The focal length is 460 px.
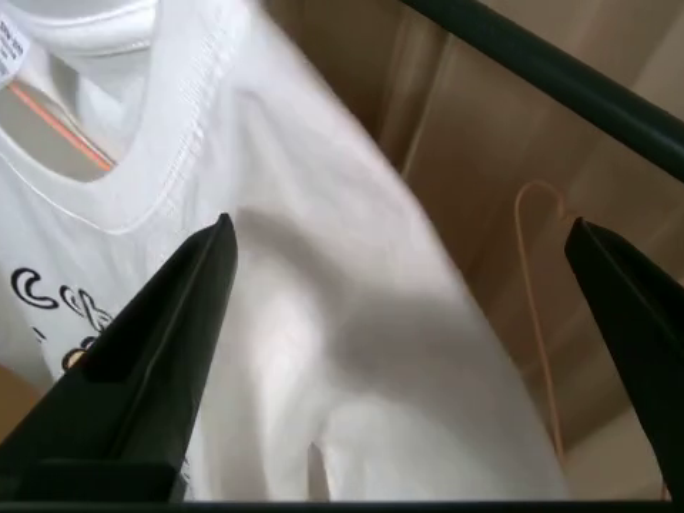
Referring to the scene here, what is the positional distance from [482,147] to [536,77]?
0.294 m

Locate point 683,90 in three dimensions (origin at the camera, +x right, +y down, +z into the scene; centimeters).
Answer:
(27.4, -13.3, 34.8)

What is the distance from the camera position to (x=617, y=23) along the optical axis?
0.368m

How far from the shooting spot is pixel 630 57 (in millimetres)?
365

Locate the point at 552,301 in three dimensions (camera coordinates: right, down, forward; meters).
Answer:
(0.260, 0.055, 0.554)

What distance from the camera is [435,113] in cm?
53.7

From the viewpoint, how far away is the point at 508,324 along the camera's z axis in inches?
25.07

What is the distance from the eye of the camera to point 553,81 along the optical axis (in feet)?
0.742

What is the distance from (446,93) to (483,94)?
0.046 m

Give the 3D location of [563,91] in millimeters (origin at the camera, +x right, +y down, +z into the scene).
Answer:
(112, -84, 225)

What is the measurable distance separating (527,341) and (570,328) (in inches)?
3.02

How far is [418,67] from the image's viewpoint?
0.521 meters

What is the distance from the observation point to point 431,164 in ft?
1.929

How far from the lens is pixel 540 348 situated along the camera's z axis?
0.582 m

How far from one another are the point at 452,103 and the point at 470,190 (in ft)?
0.367

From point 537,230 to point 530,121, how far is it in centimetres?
12.8

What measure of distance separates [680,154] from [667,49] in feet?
0.699

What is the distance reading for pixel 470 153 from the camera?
533 mm
